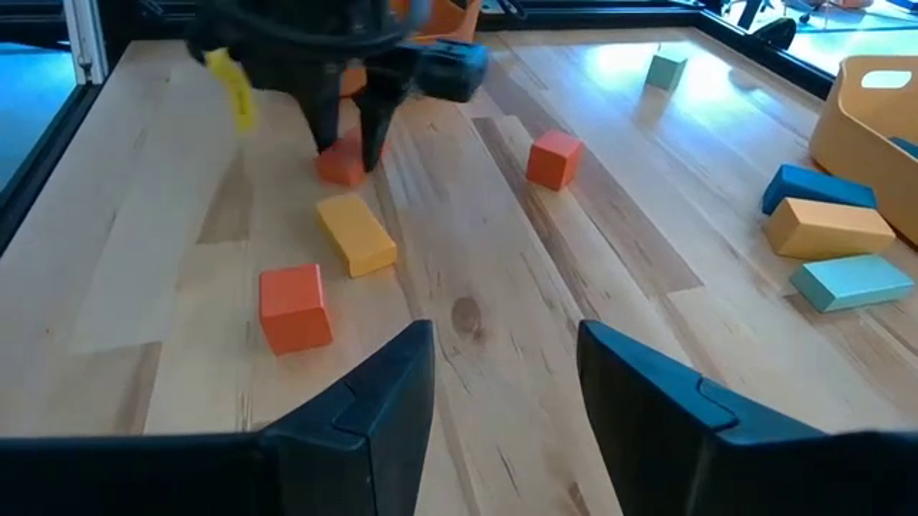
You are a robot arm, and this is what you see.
Seen by the camera, which item is not farther left, the tan block at (818,230) or the red-orange block at (291,300)?
(A) the red-orange block (B) the tan block

B

To line the tan block at (818,230) up vertically with the red-orange block at (291,300) in the picture, must the tan block at (818,230) slide to the right?
(A) yes (B) no

B

With sorted(objs, key=lambda o: -o.x), would the blue block at (849,281) appear before or after a detection at the image's centre column?
(A) after (B) before

B

